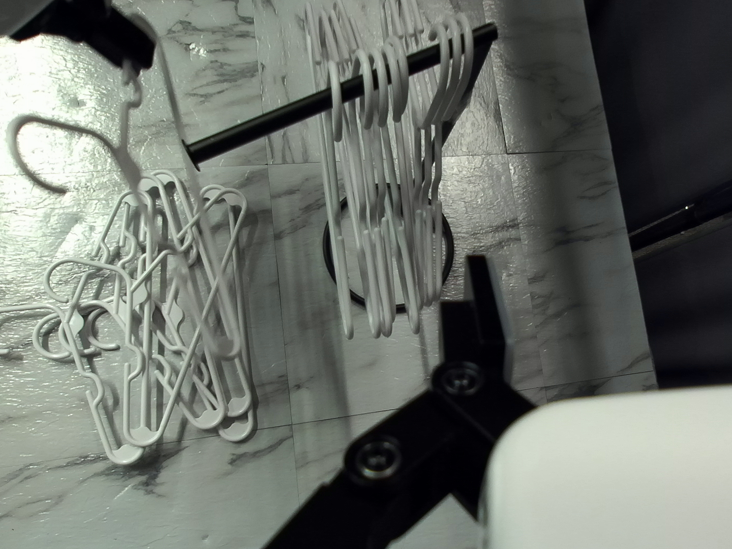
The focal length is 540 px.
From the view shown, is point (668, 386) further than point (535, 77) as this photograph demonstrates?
Yes

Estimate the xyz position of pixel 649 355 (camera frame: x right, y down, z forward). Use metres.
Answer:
(0.371, 0.106, 0.675)

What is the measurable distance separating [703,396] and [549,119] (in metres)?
0.724

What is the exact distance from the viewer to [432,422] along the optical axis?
99 millimetres

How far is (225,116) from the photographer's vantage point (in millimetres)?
667

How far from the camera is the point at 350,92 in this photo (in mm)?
322

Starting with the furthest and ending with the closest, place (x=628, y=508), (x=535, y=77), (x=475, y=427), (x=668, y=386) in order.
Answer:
(x=668, y=386) → (x=535, y=77) → (x=475, y=427) → (x=628, y=508)

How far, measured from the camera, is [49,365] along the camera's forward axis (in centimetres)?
59.1

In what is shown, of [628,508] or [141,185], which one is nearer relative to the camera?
[628,508]

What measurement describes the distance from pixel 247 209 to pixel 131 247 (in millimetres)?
130

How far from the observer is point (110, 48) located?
42.0 cm

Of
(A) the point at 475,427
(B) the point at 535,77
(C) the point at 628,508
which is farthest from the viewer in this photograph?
(B) the point at 535,77

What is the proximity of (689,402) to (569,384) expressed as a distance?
632mm

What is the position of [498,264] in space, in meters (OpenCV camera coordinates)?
(0.170, -0.013, 0.677)

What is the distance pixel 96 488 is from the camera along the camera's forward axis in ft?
1.883

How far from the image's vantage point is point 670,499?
5.9 centimetres

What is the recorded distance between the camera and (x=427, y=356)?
64.2cm

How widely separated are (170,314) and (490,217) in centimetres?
40.0

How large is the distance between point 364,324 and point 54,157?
389mm

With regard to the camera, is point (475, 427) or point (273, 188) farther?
point (273, 188)

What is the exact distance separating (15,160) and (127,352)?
0.781ft

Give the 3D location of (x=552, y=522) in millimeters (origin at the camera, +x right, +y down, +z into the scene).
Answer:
(22, 29, 61)

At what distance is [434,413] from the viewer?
0.101 metres
